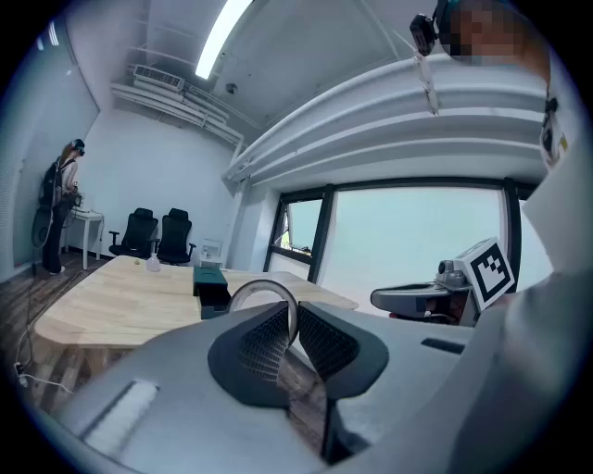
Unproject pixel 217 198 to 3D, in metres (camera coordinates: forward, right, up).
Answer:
(2.583, -1.599, 0.745)

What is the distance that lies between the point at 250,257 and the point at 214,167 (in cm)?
201.6

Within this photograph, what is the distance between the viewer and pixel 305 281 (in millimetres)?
1194

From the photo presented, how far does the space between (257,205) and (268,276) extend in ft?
4.901

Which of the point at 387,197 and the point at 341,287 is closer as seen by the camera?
the point at 387,197

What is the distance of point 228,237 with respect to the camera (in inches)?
94.95

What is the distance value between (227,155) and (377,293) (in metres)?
3.384

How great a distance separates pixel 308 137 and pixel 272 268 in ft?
6.128

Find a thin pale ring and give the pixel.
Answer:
(263, 287)

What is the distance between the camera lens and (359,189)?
54.58 inches

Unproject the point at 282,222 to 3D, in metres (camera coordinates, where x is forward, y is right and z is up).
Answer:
(2.279, -0.225, 0.205)

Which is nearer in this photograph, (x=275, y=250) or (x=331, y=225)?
(x=331, y=225)

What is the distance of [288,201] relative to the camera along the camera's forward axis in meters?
2.147

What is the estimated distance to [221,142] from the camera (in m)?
2.438

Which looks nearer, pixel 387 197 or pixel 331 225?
pixel 387 197

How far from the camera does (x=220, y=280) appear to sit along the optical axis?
23.88 inches

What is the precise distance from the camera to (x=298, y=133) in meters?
1.155

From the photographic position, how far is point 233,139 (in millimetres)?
2297
